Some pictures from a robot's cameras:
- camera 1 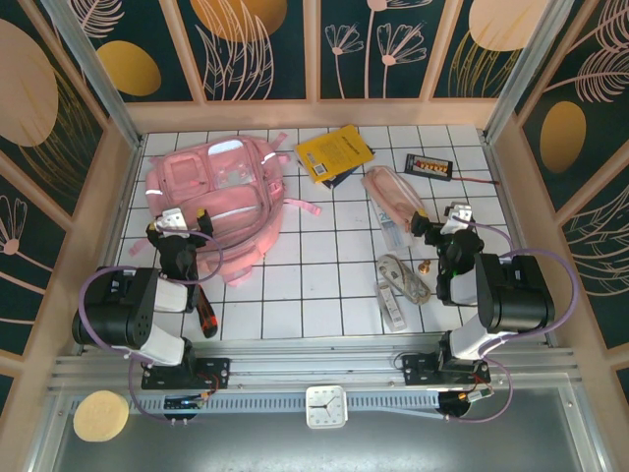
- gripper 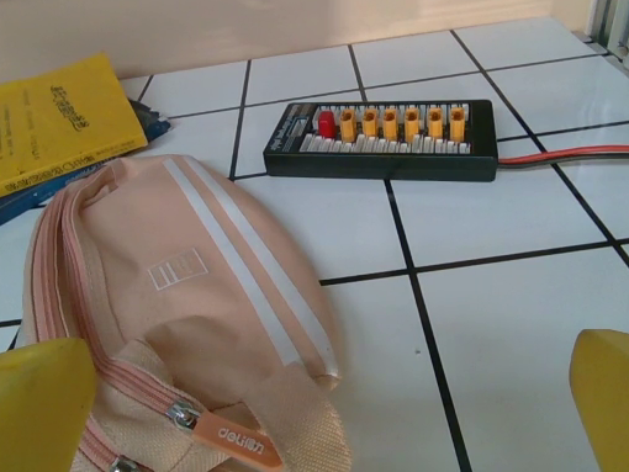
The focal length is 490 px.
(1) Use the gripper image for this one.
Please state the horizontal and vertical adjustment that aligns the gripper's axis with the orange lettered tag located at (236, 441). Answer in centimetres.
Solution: Needs 2.8 cm to the left and 7.2 cm down to point at the orange lettered tag located at (236, 441).
